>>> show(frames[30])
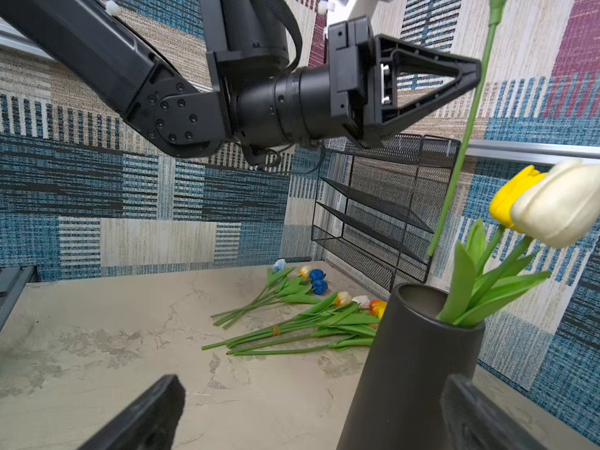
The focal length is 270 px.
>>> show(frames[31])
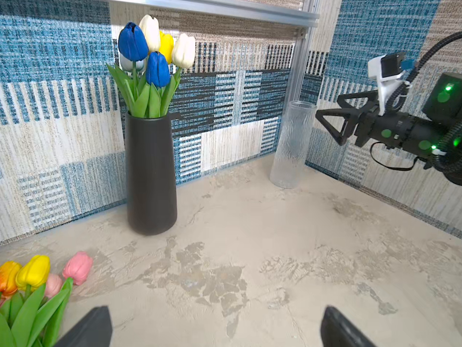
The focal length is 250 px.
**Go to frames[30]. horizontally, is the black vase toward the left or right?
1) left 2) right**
2

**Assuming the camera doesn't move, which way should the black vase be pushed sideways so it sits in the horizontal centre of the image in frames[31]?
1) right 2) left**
1

